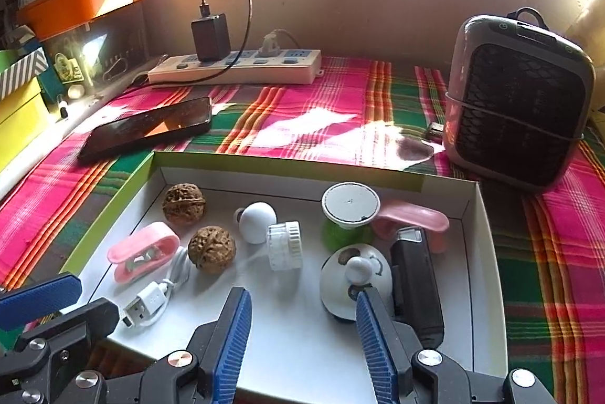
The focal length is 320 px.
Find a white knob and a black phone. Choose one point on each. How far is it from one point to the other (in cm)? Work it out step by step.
White knob: pixel (257, 220), depth ≈ 19.2 cm
Black phone: pixel (149, 128), depth ≈ 31.1 cm
Difference across the image ≈ 16.7 cm
Depth difference = 31.1 − 19.2 = 11.9 cm
Distance = √(difference across the image² + depth difference²) = √(16.7² + 11.9²) = 20.5 cm
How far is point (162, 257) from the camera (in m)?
0.192
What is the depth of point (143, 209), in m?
0.231
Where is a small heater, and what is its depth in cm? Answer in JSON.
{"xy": [516, 100], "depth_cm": 18.4}
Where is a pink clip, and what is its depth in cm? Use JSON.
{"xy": [145, 257], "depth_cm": 18.3}
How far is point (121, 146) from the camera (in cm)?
29.8
